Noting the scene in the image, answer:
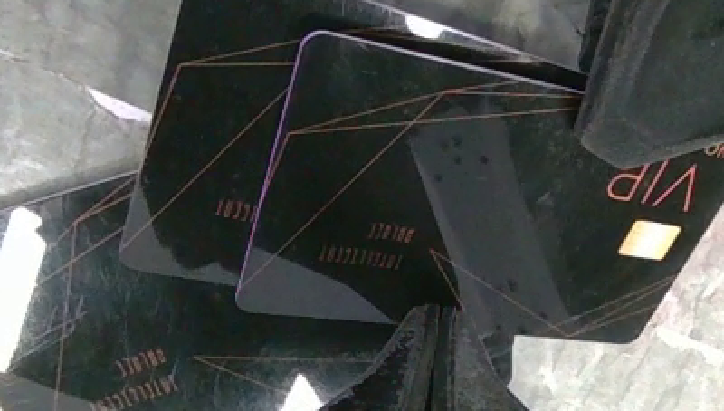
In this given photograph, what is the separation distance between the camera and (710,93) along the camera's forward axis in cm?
10.2

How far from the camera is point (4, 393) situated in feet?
0.455

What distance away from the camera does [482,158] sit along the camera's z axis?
0.443 feet

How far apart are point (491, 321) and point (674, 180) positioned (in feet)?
0.147

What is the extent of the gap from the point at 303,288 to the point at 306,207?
16 mm

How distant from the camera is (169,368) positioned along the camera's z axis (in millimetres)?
143

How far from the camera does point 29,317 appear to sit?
0.443ft

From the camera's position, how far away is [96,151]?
0.426 ft

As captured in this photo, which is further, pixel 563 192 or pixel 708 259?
pixel 708 259

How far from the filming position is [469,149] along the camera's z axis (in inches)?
5.27

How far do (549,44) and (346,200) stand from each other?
0.046 m

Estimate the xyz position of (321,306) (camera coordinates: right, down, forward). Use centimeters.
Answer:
(-0.7, 1.8, 14.4)

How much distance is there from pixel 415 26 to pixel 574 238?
1.96 inches

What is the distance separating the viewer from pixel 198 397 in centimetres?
14.7

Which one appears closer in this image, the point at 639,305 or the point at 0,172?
the point at 0,172

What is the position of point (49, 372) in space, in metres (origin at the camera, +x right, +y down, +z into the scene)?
(-0.052, 0.028, 0.139)

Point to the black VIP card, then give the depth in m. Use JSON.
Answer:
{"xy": [382, 196], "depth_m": 0.136}
